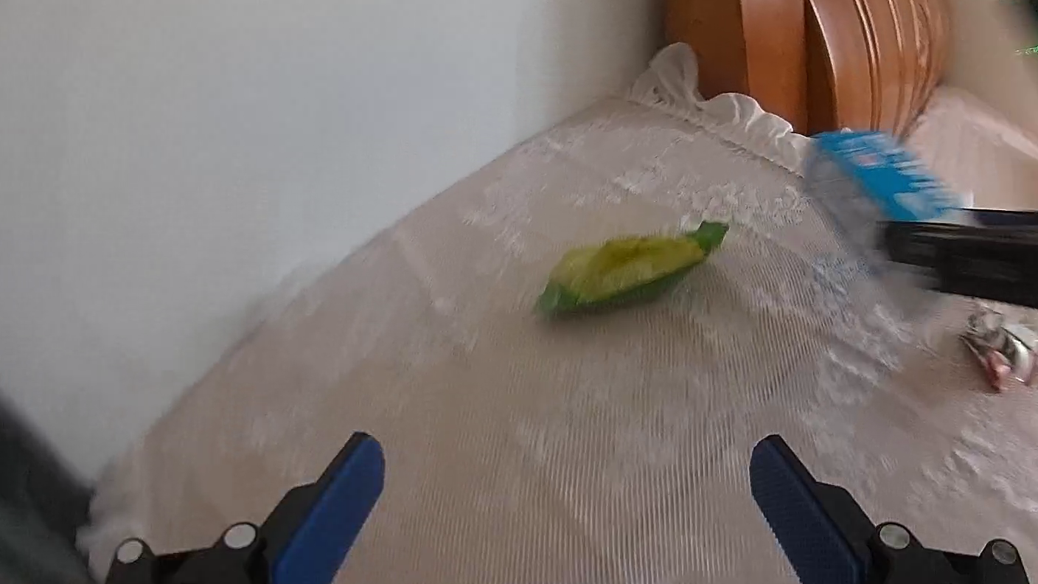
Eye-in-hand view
Is the gripper opening of 60 millimetres too narrow to fit around the green snack wrapper? True or false?
false
Does the green snack wrapper appear to the left or to the right of the wooden headboard located at (811, 9) in the frame?
left
Looking at the frame, which way is the green snack wrapper from the wooden headboard located at (811, 9), up or down?
down
To get the wooden headboard located at (811, 9) over to the green snack wrapper, would it have to move closer to the camera or farther from the camera?
closer
